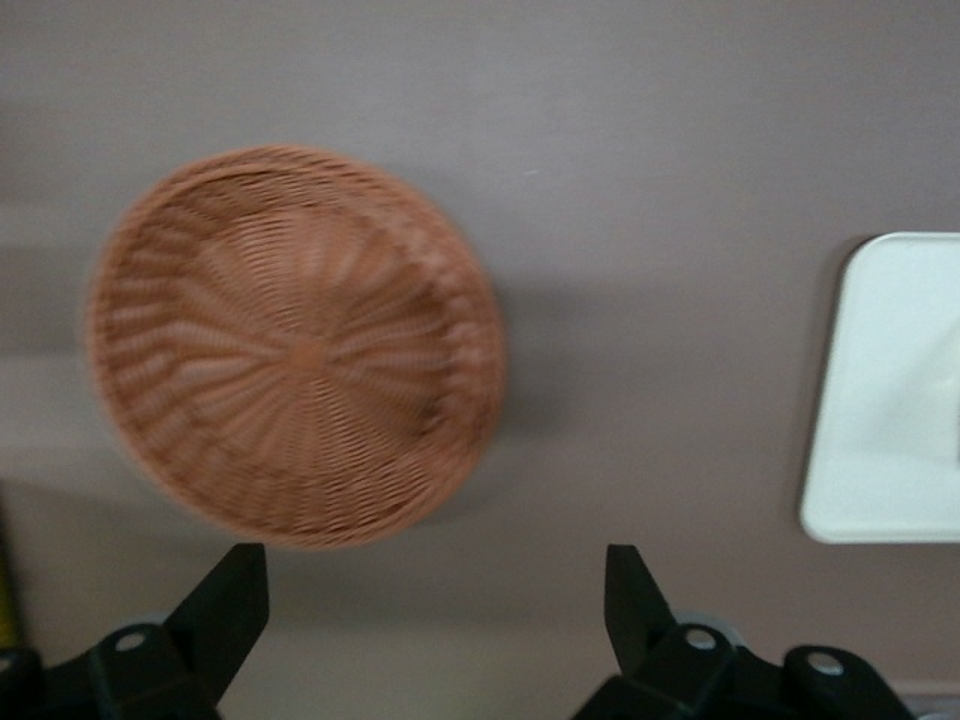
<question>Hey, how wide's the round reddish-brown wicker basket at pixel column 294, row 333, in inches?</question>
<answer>Approximately 11.3 in</answer>
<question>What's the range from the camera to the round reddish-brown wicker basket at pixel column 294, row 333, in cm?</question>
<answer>Approximately 44.7 cm</answer>
